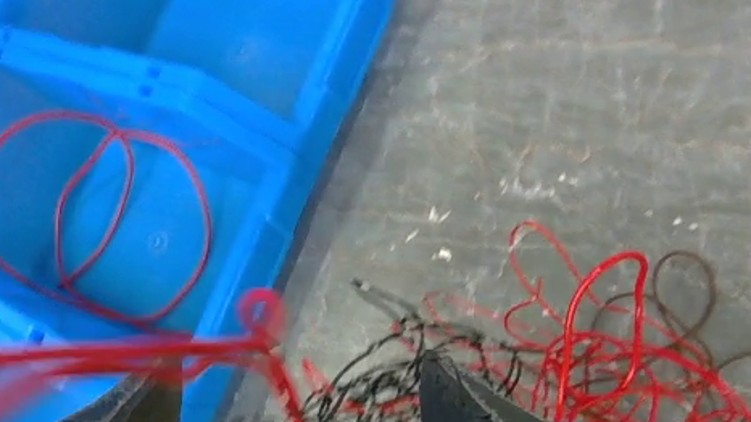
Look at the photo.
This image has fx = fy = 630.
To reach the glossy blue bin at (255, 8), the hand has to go left.
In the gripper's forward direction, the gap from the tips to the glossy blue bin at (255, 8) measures 0.368 m.
